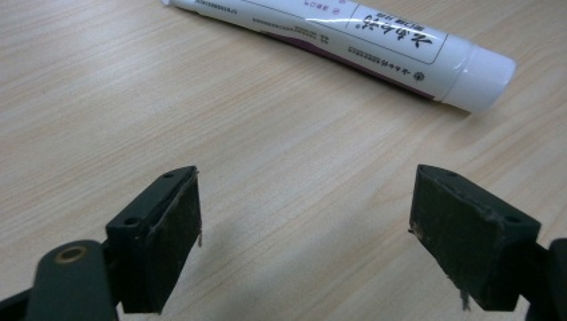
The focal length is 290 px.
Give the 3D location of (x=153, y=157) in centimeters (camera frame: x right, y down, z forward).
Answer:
(-6.0, -0.2, 13.3)

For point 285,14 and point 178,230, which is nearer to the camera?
point 178,230

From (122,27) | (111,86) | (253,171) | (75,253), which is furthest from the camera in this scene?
(122,27)

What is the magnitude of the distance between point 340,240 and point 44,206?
12.3cm

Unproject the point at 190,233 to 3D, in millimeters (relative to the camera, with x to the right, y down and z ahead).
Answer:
(-28, 22, 87)

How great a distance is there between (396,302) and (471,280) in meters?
0.045

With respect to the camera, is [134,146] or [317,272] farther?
[134,146]

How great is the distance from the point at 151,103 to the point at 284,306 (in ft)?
0.377

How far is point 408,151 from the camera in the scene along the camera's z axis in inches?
5.46

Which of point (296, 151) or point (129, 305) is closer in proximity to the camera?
point (129, 305)

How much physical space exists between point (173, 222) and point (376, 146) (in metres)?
0.101

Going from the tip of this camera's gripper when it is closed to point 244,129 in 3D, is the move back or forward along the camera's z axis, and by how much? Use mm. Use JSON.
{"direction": "forward", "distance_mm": 29}

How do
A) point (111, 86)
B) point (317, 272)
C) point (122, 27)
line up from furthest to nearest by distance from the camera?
point (122, 27)
point (111, 86)
point (317, 272)

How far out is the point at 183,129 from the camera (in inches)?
5.56

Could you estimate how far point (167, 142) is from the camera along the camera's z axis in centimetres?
13.7

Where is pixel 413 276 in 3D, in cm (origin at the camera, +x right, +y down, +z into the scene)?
(5.0, 4.4, 11.1)

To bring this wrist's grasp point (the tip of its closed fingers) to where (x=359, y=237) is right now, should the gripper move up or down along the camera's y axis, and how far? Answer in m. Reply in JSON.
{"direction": "down", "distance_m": 0.024}

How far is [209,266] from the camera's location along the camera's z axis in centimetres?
11.1

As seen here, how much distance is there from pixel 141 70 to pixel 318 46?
99mm

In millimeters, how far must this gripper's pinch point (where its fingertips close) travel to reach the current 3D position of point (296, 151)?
26

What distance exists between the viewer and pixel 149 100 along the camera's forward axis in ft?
0.489

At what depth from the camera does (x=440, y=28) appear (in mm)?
185

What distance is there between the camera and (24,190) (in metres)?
0.123

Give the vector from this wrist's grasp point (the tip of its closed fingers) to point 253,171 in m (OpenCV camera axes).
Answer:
(-0.023, -0.002, 0.018)

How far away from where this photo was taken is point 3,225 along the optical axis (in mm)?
116

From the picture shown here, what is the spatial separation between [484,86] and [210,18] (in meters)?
0.158

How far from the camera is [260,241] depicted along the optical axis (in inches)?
4.57
